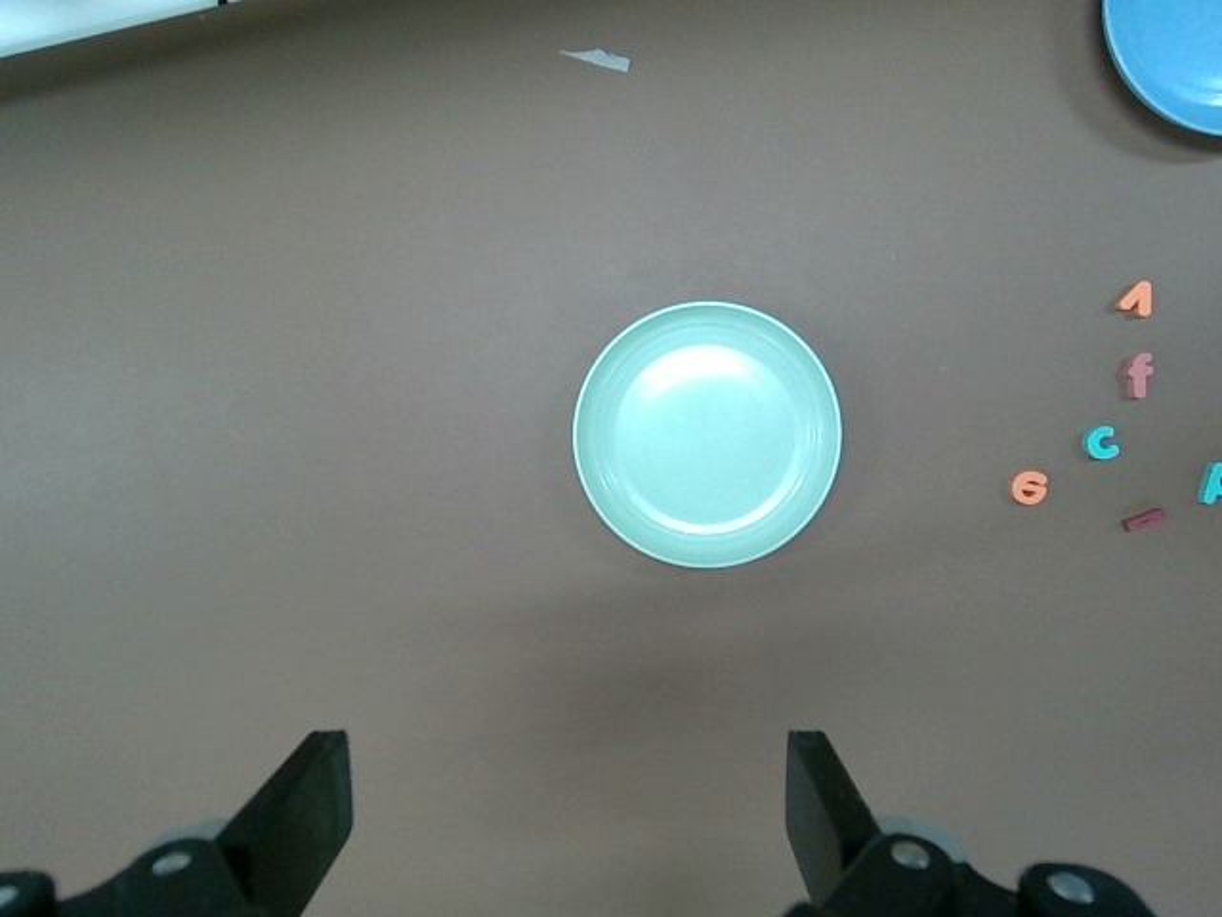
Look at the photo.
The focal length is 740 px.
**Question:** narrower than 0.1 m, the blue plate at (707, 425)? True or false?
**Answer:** false

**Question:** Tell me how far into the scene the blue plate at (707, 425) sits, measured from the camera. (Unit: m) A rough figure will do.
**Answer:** about 0.56 m

